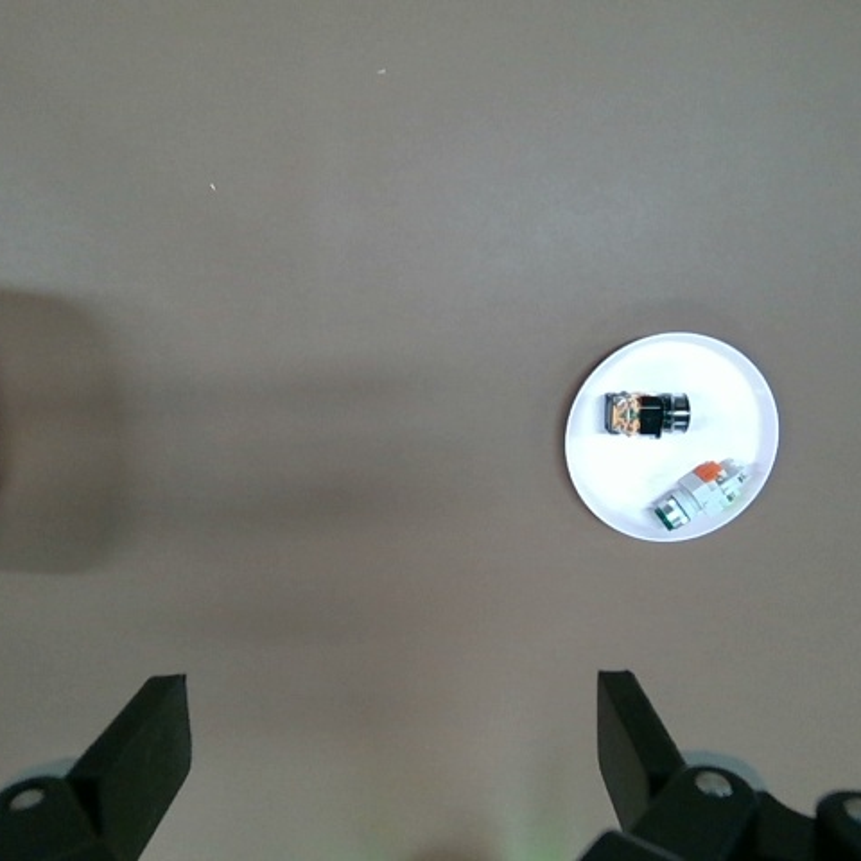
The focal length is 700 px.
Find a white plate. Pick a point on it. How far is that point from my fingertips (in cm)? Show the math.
Where the fingertips would meet: at (392, 685), depth ≈ 16.4 cm
White plate: at (619, 474), depth ≈ 61.8 cm
Ahead = object depth - fingertip depth = 61.8 - 16.4 = 45.4 cm
Right of the fingertips ≈ 17.2 cm
Down from the fingertips ≈ -2.3 cm
Total distance = √(ahead² + right² + down²) = √(45.4² + 17.2² + (-2.3)²) = 48.6 cm
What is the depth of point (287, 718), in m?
0.68
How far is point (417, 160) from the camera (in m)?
0.57
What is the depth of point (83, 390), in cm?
61.1
